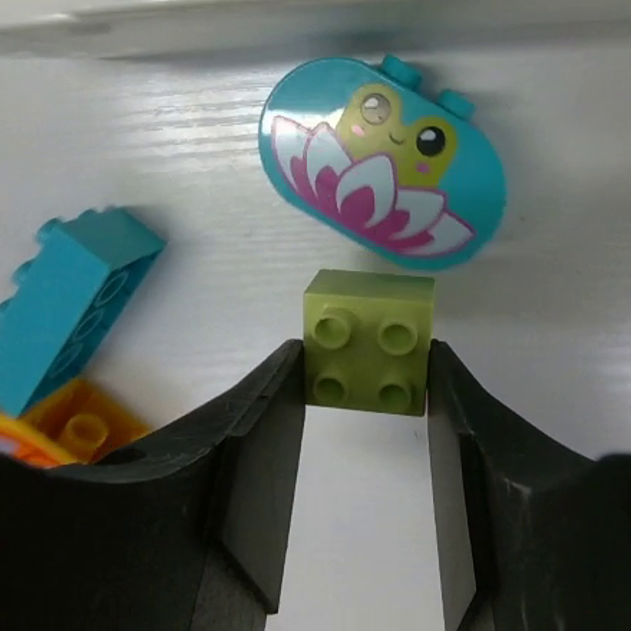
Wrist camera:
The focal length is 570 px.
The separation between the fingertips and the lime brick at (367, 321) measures 18 mm.
